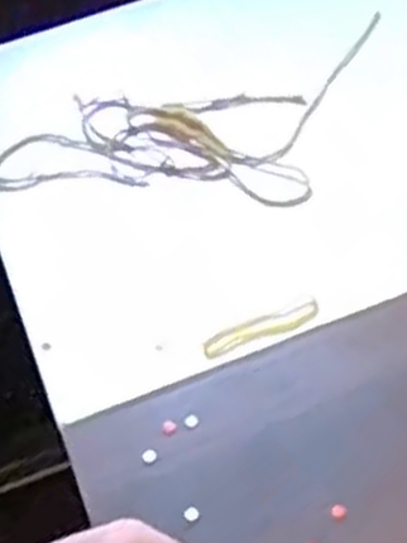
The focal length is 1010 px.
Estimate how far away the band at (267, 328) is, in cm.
44.0
